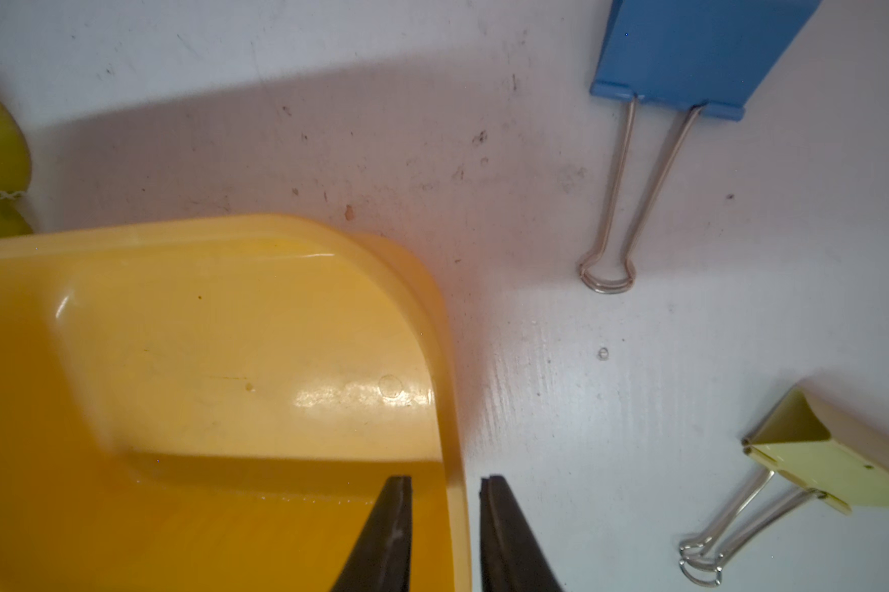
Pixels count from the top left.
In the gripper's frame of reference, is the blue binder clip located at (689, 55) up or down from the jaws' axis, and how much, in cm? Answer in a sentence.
The gripper's vertical error to the blue binder clip located at (689, 55), expressed in its own frame, is 10.5 cm up.

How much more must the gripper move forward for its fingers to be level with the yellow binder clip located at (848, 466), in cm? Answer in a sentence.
The axial distance from the jaws to the yellow binder clip located at (848, 466) is 2.9 cm.

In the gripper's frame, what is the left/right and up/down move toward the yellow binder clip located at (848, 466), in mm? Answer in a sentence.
The sideways and vertical offset from the gripper's axis to the yellow binder clip located at (848, 466) is 150 mm right and 23 mm down.

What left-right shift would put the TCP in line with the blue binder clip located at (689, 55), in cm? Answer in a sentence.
Measured sideways from the fingers, the position of the blue binder clip located at (689, 55) is 7.4 cm right.

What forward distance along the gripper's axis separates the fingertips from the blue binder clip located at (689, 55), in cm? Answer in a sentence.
The blue binder clip located at (689, 55) lies ahead of the gripper tips, along the gripper axis, by 6.9 cm.

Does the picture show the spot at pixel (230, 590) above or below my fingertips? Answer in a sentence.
The spot at pixel (230, 590) appears below the fingertips in the picture.

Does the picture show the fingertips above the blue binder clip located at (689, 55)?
No.

